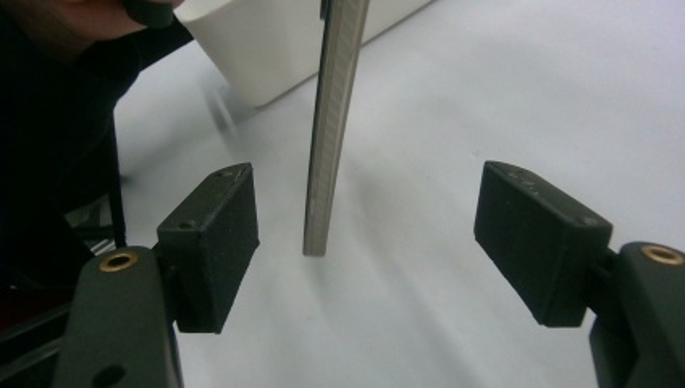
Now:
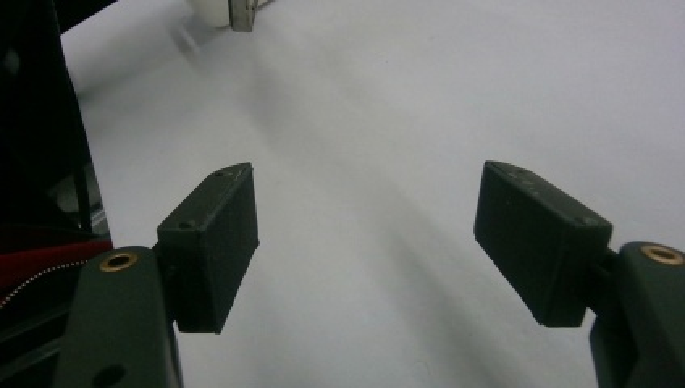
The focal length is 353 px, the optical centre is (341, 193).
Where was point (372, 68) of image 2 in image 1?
[411, 182]
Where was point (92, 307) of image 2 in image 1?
on the gripper
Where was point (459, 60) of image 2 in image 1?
hidden
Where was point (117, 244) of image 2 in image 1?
hidden
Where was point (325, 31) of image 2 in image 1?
[363, 124]
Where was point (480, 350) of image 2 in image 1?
out of view
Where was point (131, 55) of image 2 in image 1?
[170, 123]
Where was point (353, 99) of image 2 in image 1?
[389, 219]
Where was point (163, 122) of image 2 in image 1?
hidden
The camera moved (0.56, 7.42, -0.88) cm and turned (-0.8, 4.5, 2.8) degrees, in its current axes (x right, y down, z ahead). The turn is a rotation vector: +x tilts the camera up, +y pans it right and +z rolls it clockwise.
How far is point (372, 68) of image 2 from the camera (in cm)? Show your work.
In image 1: (411, 182)
Lens distortion: small
With the camera's turn undone = (411, 182) rotated by (0.8, -4.5, -2.8) degrees = (382, 175)
Disparity in y = 175 - 68 = 107 px
Pixels from centre = 175 - 193 = -18 px
Depth = (focal length * move down - pixels from centre * move ahead) / disparity = (353 * 7.42 - (-18) * (-0.88)) / 107 = (2619.26 - 15.84) / 107 = 2603.42 / 107 = 24.3 cm
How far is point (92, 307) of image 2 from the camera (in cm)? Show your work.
In image 1: it moves with the camera, so can't triangulate
Estimated depth ~ 5.8 cm
